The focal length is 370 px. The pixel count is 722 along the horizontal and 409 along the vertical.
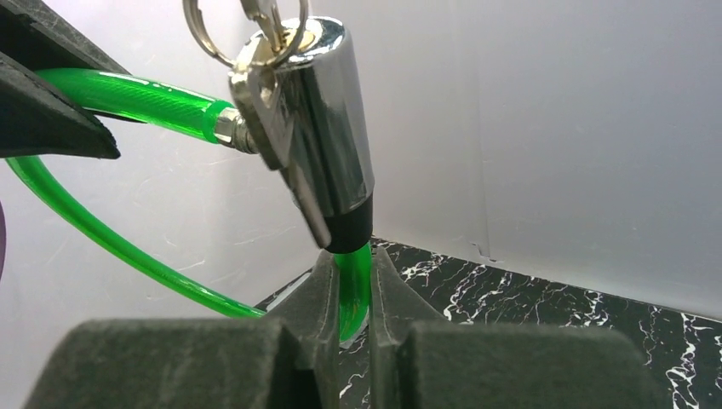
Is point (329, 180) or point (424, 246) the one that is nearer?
point (329, 180)

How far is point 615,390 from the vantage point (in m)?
0.030

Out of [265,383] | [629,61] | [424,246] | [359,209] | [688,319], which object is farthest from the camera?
[424,246]

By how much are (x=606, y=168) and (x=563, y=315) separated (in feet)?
0.827

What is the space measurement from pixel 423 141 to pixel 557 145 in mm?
273

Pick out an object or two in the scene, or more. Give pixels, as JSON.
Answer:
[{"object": "ring", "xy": [209, 35]}]

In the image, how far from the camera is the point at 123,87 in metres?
0.105

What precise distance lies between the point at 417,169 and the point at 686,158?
47.3cm

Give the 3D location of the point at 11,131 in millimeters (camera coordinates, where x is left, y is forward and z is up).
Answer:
(113, 118, 25)

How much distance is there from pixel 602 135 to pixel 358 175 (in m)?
0.610

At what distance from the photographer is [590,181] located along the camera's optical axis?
60.5cm

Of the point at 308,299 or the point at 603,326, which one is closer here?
the point at 308,299

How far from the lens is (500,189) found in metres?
0.725

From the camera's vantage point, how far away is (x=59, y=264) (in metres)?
0.615

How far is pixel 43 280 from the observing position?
0.604 meters

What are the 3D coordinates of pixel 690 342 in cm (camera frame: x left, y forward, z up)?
(-46.6, 51.9, -19.0)

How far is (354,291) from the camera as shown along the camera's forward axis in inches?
4.72

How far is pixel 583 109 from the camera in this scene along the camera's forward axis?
56.9 centimetres
